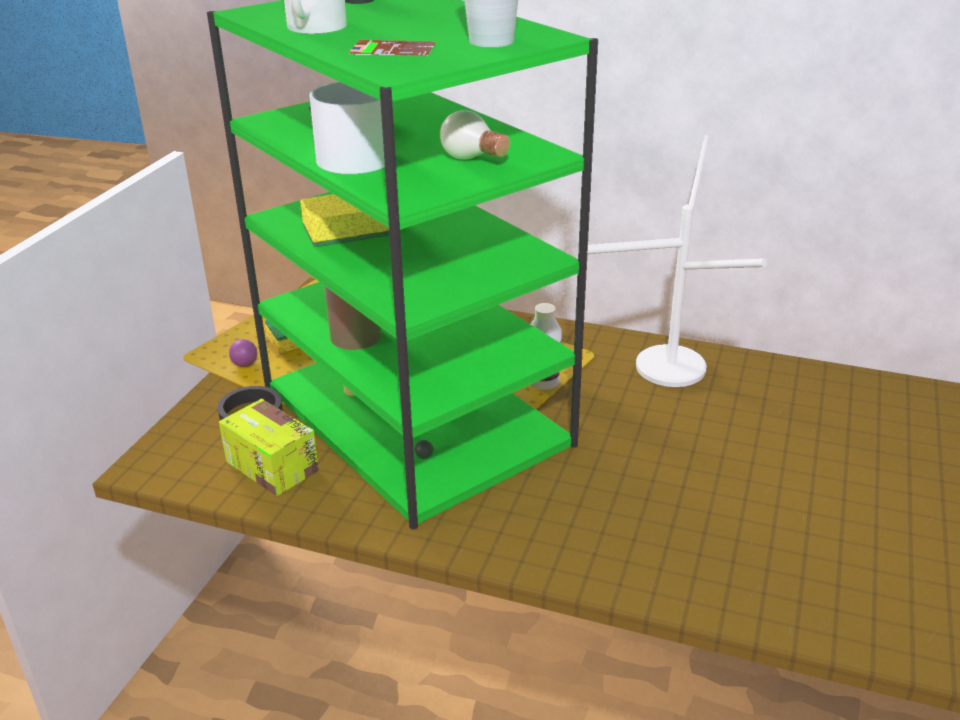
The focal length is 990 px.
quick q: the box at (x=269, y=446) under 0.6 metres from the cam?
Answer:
No
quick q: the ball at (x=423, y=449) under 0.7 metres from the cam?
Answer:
No
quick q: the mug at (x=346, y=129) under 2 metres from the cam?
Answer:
Yes
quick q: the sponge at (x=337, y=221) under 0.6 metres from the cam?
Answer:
No
